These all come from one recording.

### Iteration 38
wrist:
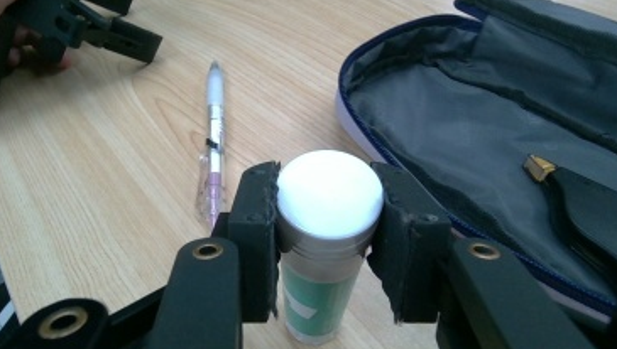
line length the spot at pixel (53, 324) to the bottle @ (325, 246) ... 52 millimeters.
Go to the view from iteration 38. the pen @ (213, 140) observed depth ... 220 millimeters.

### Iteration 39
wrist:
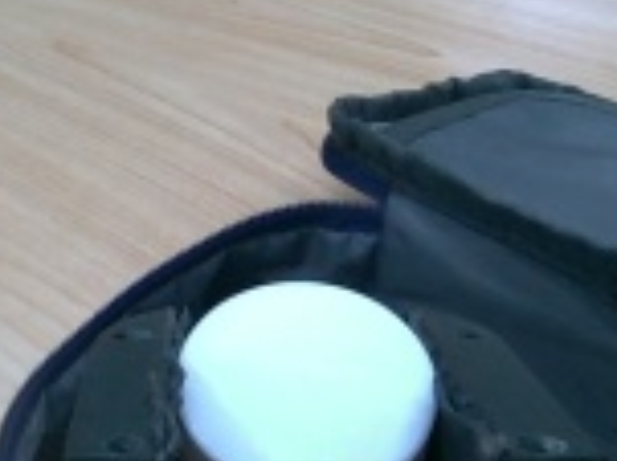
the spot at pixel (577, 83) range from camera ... 312 millimeters.
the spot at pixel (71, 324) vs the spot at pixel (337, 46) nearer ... The spot at pixel (71, 324).

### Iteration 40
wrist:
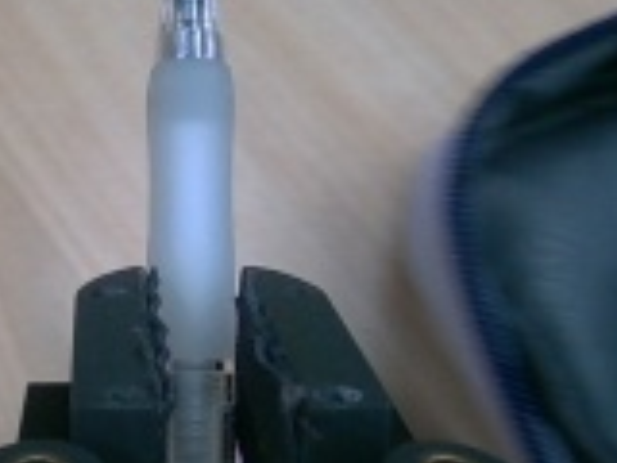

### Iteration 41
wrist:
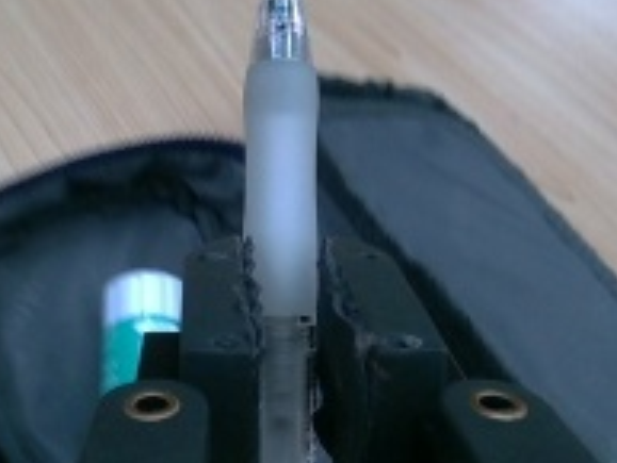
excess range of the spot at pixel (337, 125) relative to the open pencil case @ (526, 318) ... 30 millimeters.
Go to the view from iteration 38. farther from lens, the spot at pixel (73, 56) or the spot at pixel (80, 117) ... The spot at pixel (73, 56).
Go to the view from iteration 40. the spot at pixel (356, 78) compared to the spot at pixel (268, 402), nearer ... The spot at pixel (268, 402).
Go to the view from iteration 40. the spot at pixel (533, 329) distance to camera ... 155 millimeters.
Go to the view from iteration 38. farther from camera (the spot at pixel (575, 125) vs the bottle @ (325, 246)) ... The spot at pixel (575, 125).
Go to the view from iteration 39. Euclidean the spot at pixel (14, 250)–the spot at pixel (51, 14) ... 148 millimeters.
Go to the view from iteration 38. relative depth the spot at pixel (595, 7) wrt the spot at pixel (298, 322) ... 162 millimeters.
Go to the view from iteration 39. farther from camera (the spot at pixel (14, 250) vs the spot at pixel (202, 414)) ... The spot at pixel (14, 250).
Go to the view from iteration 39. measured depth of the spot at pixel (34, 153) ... 315 millimeters.
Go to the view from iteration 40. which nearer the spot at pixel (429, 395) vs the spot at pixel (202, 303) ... The spot at pixel (202, 303).
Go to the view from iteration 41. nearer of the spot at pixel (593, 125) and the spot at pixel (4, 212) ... The spot at pixel (4, 212).
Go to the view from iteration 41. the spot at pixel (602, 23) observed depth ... 367 millimeters.
